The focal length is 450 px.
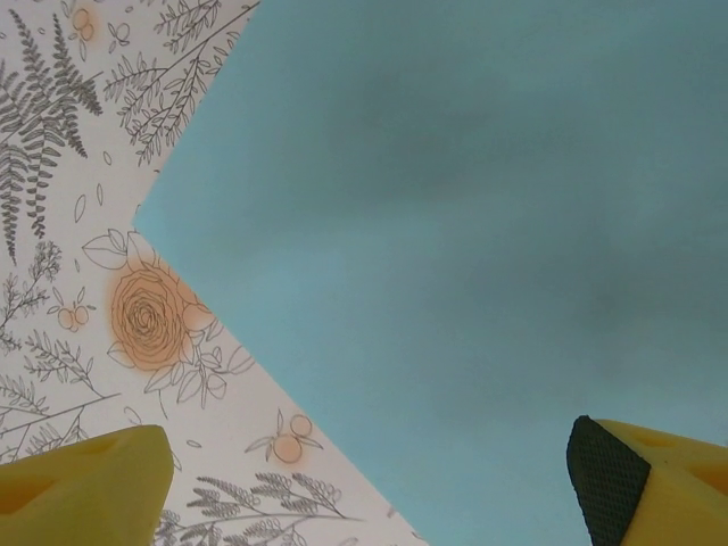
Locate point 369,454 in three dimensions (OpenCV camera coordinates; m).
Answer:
(0.001, 0.061, 0.149)

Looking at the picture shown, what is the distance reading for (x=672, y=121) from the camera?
0.368 feet

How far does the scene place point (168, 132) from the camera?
16.8 centimetres

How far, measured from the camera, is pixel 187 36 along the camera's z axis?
0.16 meters

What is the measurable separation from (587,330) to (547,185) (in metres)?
0.04

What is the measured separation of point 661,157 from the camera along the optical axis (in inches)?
4.47

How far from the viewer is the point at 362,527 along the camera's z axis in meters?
0.15

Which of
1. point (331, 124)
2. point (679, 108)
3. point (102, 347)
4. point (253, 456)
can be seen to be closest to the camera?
point (679, 108)

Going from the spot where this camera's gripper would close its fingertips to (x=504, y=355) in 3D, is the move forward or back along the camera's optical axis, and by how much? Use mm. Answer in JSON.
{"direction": "forward", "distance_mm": 38}

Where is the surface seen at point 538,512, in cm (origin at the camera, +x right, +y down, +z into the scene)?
(5.1, 7.1, 13.1)

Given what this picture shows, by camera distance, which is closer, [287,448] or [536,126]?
[536,126]

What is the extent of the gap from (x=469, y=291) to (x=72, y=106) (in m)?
0.18

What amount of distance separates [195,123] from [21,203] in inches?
4.12

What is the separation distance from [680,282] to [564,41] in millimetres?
71

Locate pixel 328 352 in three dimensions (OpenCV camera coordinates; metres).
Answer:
(-0.013, 0.027, 0.151)

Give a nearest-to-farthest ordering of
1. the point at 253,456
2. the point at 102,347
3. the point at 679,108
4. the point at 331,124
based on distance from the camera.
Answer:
the point at 679,108 → the point at 331,124 → the point at 253,456 → the point at 102,347

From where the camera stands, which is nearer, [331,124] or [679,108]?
[679,108]

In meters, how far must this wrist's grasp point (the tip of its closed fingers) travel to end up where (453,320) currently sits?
0.05

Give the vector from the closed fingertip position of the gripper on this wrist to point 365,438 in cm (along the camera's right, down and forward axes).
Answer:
(-0.2, 2.0, 5.5)

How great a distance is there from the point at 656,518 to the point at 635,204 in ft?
0.26

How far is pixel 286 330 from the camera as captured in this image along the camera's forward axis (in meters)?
0.16

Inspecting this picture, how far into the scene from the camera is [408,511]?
5.71 inches

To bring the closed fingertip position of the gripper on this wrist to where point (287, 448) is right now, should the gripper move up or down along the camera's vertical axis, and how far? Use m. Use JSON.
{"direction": "down", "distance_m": 0.028}

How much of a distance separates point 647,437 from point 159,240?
0.17 metres

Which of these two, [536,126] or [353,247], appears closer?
[536,126]

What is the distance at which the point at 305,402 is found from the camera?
0.511 feet

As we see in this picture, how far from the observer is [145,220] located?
17.6 cm
